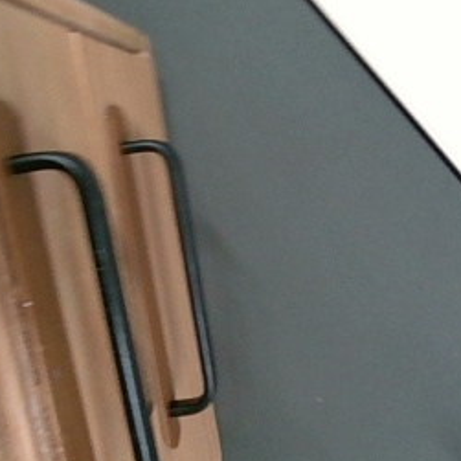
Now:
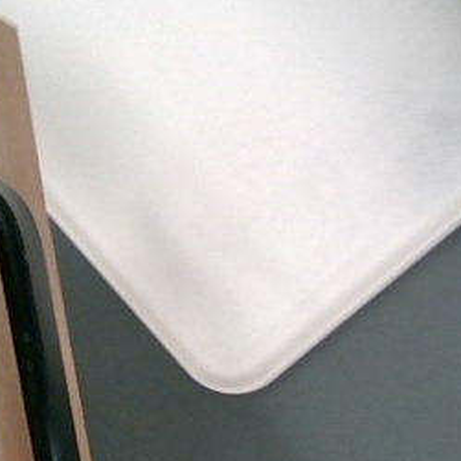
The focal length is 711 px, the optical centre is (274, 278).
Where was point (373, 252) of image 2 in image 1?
out of view
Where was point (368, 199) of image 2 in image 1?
out of view
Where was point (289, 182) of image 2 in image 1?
out of view
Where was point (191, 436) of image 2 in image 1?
out of view
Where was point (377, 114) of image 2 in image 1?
out of view
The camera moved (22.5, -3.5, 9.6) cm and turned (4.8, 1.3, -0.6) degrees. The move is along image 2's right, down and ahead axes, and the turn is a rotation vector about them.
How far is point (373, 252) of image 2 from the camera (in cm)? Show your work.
In image 1: out of view, so can't triangulate
Estimated depth ~ 42.6 cm
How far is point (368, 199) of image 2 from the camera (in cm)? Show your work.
In image 1: out of view, so can't triangulate
Estimated depth ~ 42.2 cm
